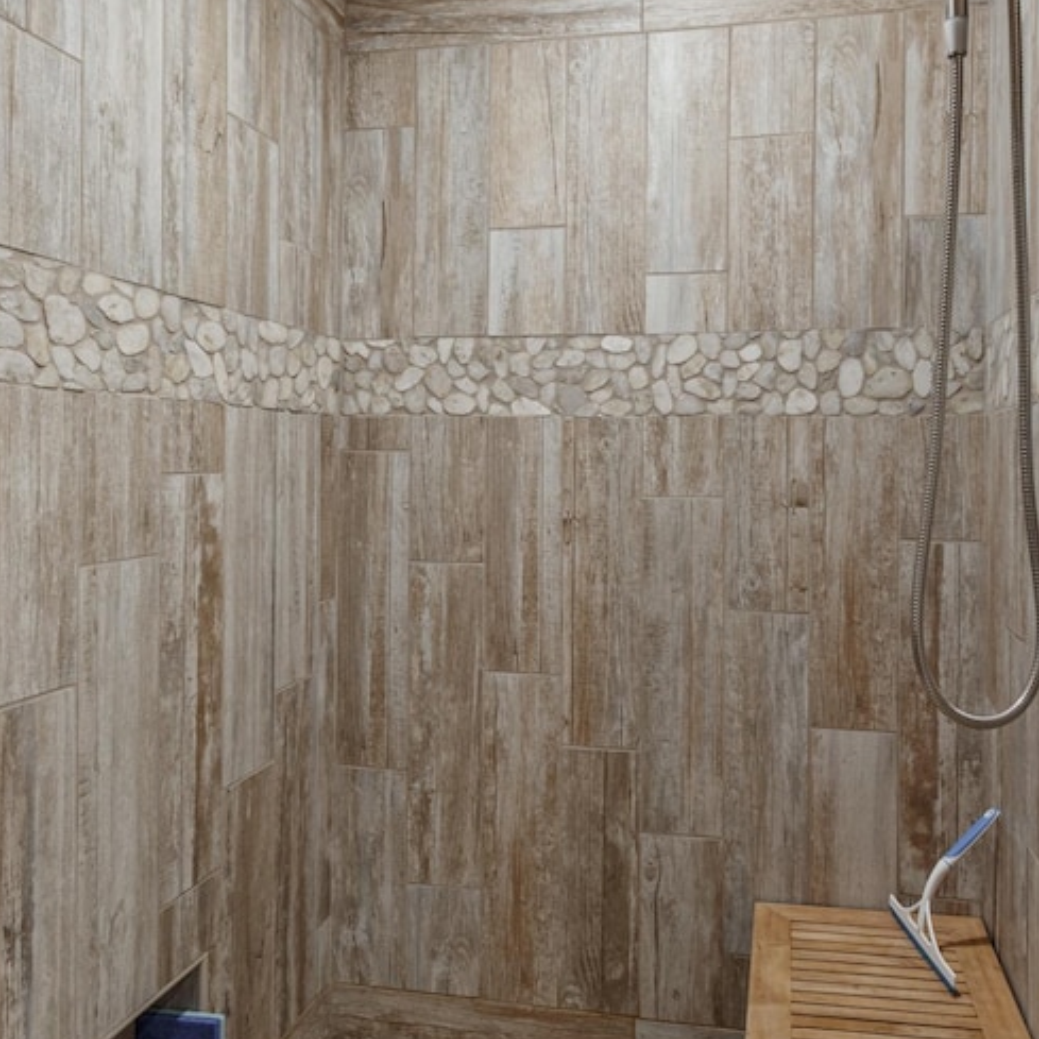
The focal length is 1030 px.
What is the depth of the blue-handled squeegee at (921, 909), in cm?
161.9
